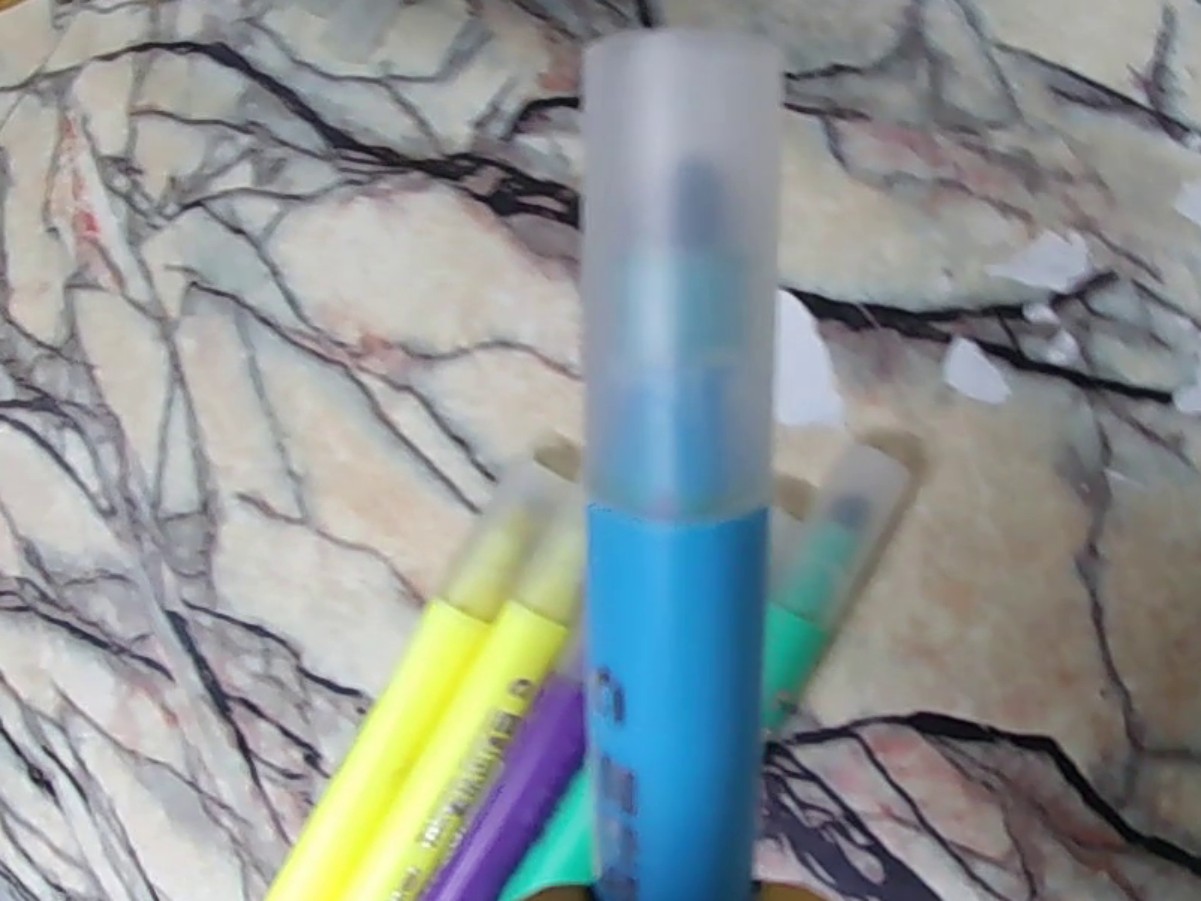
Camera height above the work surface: 20.3 centimeters
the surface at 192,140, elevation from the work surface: 0.0 centimeters
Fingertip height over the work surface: 10.5 centimeters
